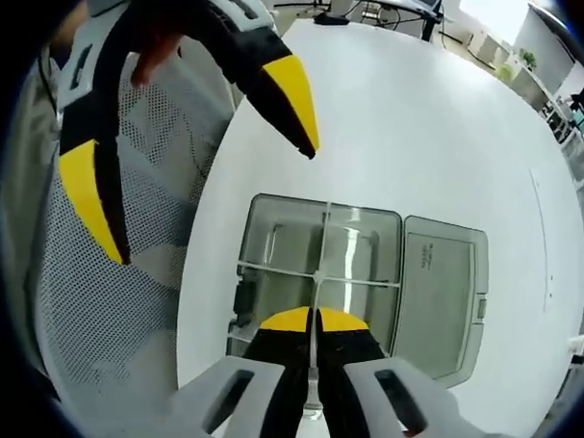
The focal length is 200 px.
The spot at pixel (423, 336) or the spot at pixel (155, 102), which one's closer?
A) the spot at pixel (155, 102)
B) the spot at pixel (423, 336)
B
Report the point-to-point distance between the spot at pixel (148, 262) and the spot at pixel (247, 286).
A) 34 mm
B) 68 mm
C) 138 mm
C
For the spot at pixel (256, 198) and the spot at pixel (148, 262), whose distance to the camera is larger?
A) the spot at pixel (256, 198)
B) the spot at pixel (148, 262)
B
quick check: the spot at pixel (273, 344) or the spot at pixel (242, 151) closer to cam?
A) the spot at pixel (242, 151)
B) the spot at pixel (273, 344)
B
At what distance from the camera does the spot at pixel (247, 286) appear?
A) 142 mm
B) 267 mm
A
